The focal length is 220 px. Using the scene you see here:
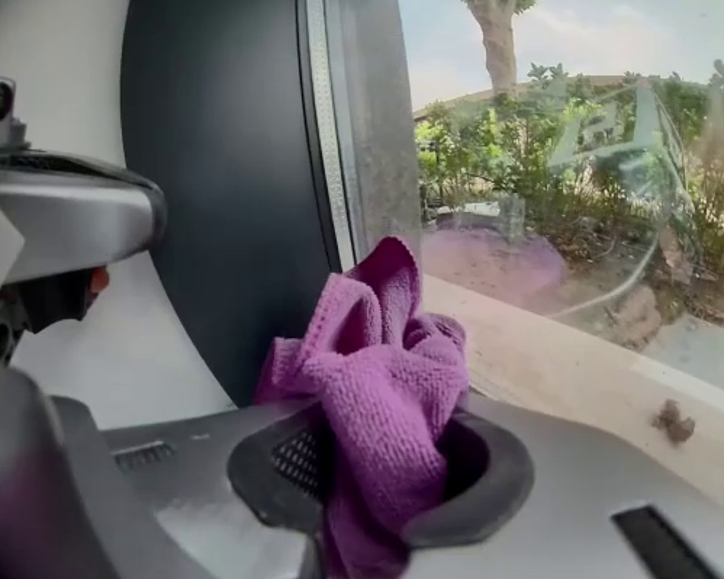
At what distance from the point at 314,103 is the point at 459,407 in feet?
0.599

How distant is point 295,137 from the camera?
0.121 m

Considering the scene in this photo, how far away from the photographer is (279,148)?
120 mm

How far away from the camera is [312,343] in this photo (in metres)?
0.091

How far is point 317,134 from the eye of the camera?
0.126 meters

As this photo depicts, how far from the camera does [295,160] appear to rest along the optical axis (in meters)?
0.128

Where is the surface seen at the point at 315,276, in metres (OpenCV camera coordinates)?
(-0.036, -0.010, 0.168)

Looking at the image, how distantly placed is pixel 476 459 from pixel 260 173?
17.4cm

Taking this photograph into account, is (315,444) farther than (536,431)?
Yes

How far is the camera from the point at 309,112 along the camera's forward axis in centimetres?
11.6

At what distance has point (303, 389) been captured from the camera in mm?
89

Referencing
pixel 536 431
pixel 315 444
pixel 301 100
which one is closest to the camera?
pixel 536 431

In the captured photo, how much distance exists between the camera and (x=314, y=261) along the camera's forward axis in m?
0.163

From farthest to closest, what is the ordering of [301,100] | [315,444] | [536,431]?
[301,100]
[315,444]
[536,431]

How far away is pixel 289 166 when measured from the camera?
12.8cm

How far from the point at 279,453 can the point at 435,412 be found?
52 mm

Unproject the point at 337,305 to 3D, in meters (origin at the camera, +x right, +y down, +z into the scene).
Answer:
(-0.010, 0.007, 0.093)

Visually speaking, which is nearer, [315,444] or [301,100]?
[315,444]

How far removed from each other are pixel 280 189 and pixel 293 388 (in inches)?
4.62

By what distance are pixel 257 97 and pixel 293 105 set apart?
0.076 ft

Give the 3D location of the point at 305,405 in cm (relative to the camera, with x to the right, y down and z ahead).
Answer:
(-2.2, 4.5, 8.0)

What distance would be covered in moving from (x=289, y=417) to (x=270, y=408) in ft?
0.034
